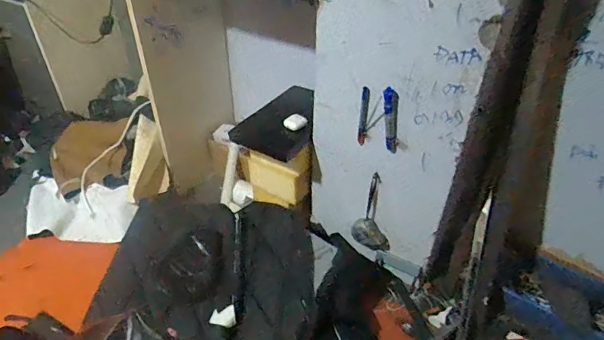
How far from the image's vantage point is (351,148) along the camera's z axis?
949 millimetres

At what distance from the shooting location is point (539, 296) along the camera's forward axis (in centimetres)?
101.4

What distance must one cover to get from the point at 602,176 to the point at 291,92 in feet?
2.522

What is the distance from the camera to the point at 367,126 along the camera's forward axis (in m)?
0.891

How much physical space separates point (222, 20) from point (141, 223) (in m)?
0.611

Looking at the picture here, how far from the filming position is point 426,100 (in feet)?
2.612

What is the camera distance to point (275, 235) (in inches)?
40.51

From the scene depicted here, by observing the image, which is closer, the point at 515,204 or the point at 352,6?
the point at 352,6

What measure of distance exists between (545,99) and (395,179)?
12.85 inches

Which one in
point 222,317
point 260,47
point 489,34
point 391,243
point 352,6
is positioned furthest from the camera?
point 260,47

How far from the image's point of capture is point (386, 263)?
1.057 metres

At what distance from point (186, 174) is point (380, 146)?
63.9 centimetres

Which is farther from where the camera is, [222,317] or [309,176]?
[309,176]

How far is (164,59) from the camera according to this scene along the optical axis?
1.135 metres

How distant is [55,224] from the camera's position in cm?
120.5

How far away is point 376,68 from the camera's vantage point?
812 mm

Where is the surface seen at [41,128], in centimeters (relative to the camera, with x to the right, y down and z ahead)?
(-91.7, -14.5, 147.8)

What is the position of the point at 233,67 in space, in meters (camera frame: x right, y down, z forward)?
(-0.212, -0.315, 1.323)

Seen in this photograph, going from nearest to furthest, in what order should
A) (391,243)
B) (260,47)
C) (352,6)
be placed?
(352,6)
(391,243)
(260,47)

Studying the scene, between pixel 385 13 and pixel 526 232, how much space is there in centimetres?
66.2

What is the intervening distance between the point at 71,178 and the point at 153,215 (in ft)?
1.084

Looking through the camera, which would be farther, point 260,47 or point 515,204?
point 260,47

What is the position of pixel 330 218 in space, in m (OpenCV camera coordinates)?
(0.073, 0.126, 1.095)
